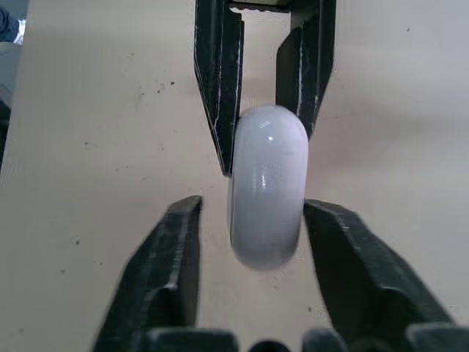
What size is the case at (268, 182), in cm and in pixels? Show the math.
Actual size ≈ 4.9 cm
Opposite edges: (263, 267), (274, 105)
Size in the image = sqrt((274 - 263)^2 + (267 - 105)^2) = 162 px
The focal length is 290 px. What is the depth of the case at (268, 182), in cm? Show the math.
Depth = focal length * actual size / size in the image = 290 * 4.9 / 162 = 8.8 cm
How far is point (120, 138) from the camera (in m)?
0.154
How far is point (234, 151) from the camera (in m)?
0.089
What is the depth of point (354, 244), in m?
0.067
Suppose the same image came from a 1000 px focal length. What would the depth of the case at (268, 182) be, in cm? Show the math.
Depth = focal length * actual size / size in the image = 1000 * 4.9 / 162 = 30.2 cm
